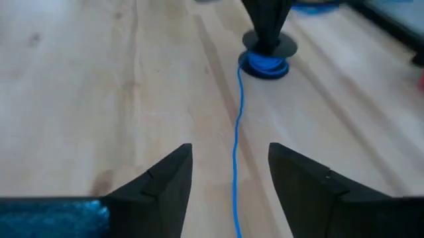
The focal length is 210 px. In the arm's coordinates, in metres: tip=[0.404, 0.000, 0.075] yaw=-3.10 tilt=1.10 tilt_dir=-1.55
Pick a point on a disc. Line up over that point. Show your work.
Disc: at (266, 63)
Where the gripper would land: (220, 208)
Error right in the picture ≈ 0.058 m
Error up in the picture ≈ 0.165 m
Picture right, in the arm's axes = (cos(yaw), sin(yaw)) = (cos(-3.10), sin(-3.10)) = (-0.999, -0.042)
Picture up, in the arm's axes = (-sin(yaw), cos(yaw)) = (0.042, -0.999)
Move = error right × picture right + error up × picture up = 0.058 × (-0.999, -0.042) + 0.165 × (0.042, -0.999) = (-0.051, -0.167) m
New position = tip + move = (0.404, 0.000) + (-0.051, -0.167) = (0.353, -0.167) m
Distance to move = √((-0.051)² + (-0.167)²) = 0.175 m
Lined up to begin with (within 0.02 m)? 0.175 ≥ 0.02, so no
